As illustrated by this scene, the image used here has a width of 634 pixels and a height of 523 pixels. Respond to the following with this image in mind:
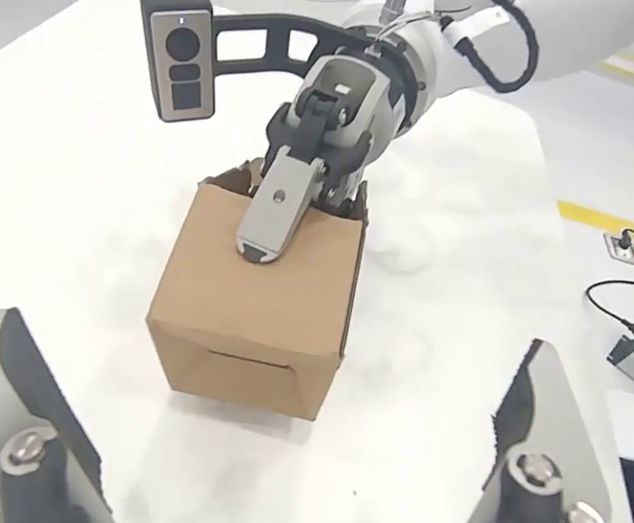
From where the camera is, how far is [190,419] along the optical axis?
246 millimetres

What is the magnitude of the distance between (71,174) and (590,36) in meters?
0.381

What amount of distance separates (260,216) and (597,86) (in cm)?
298.4

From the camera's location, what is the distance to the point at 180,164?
15.79 inches

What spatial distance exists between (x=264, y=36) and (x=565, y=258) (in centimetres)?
43.3

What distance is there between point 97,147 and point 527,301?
0.384m

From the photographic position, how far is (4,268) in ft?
0.937

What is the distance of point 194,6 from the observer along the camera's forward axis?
236mm

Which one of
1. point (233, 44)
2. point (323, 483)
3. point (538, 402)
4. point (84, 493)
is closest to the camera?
point (84, 493)

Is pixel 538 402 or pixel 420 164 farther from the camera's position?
pixel 420 164

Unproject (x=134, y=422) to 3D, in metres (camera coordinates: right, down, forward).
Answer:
(-0.100, 0.088, 0.237)

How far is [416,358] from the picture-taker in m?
0.317

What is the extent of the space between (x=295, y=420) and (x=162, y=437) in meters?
0.076

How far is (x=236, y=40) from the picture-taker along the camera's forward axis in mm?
580

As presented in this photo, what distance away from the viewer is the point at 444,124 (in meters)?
0.575

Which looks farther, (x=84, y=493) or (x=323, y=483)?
(x=323, y=483)

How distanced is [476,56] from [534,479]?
0.731 ft

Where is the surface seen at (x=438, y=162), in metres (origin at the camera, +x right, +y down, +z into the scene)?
(0.128, -0.104, 0.509)

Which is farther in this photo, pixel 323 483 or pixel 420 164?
pixel 420 164

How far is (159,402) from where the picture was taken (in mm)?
249

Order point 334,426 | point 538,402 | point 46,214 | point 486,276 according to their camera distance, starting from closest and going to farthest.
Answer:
point 538,402
point 334,426
point 46,214
point 486,276

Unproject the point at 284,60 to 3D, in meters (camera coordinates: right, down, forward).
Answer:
(-0.020, -0.121, 0.293)

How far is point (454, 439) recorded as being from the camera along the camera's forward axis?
0.279 meters
